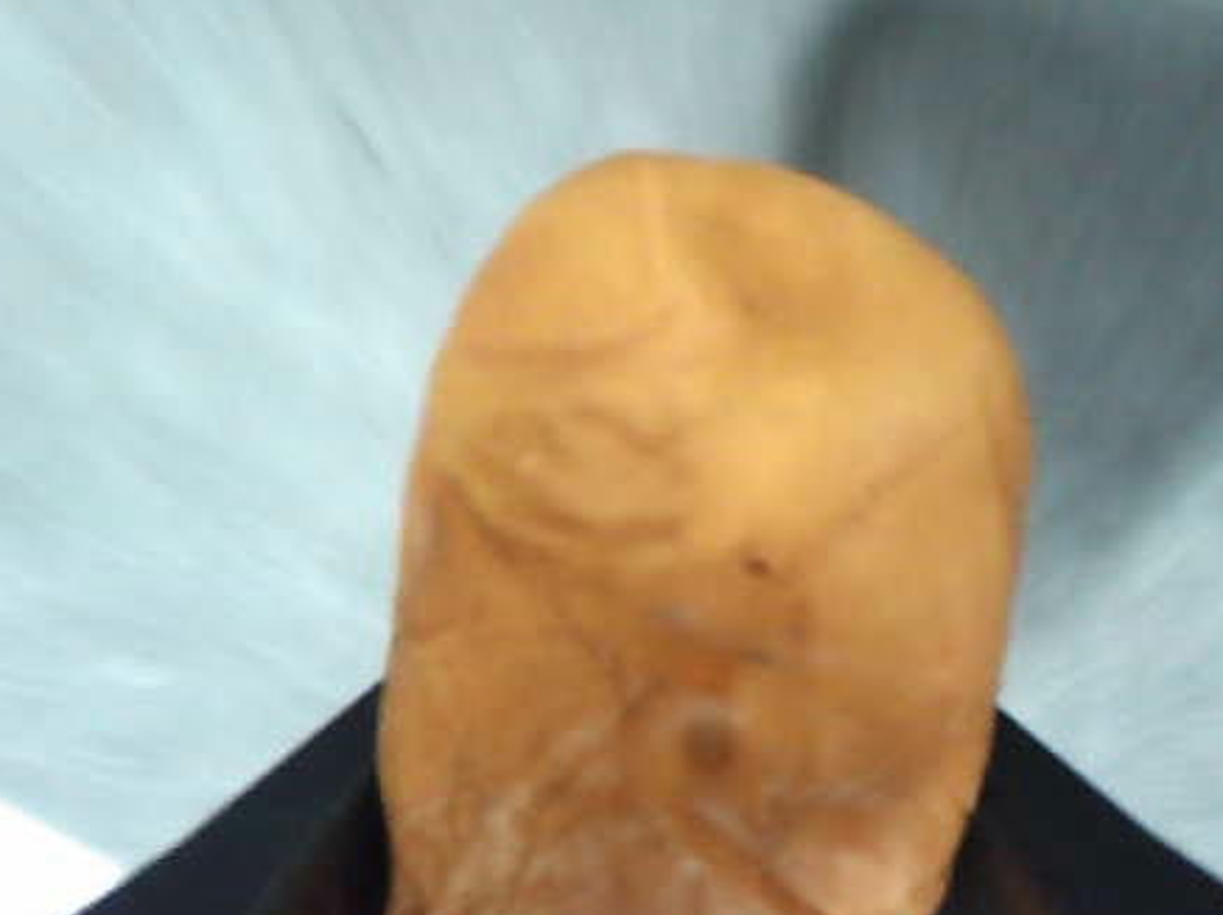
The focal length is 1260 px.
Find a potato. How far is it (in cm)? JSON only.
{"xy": [698, 619], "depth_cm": 8.7}
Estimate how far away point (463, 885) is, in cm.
8.8
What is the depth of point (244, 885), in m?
0.081
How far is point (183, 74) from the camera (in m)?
0.187
